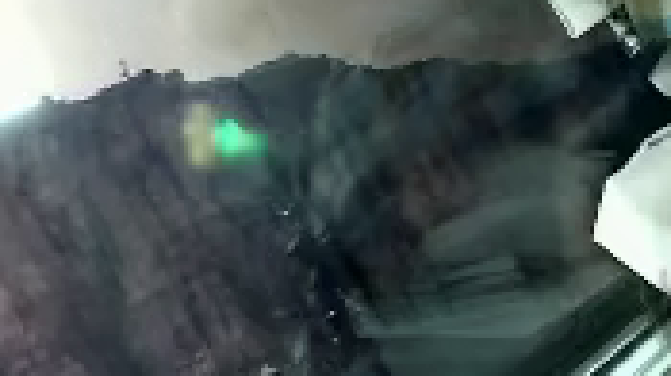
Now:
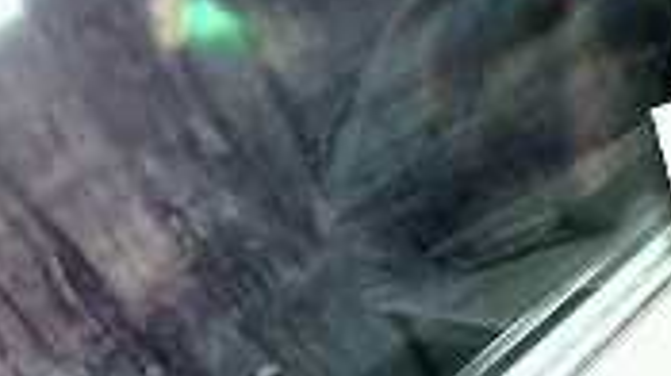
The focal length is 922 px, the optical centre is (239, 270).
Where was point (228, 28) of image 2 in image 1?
[251, 149]
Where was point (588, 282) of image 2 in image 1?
out of view
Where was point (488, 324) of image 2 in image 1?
out of view
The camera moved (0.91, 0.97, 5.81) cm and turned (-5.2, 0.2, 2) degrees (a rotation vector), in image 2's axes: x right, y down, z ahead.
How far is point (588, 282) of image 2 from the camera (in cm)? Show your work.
Match in image 1: out of view, so can't triangulate
Estimated depth ≈ 71.4 cm
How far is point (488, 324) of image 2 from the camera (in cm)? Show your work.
Match in image 1: out of view, so can't triangulate
Estimated depth ≈ 65.4 cm
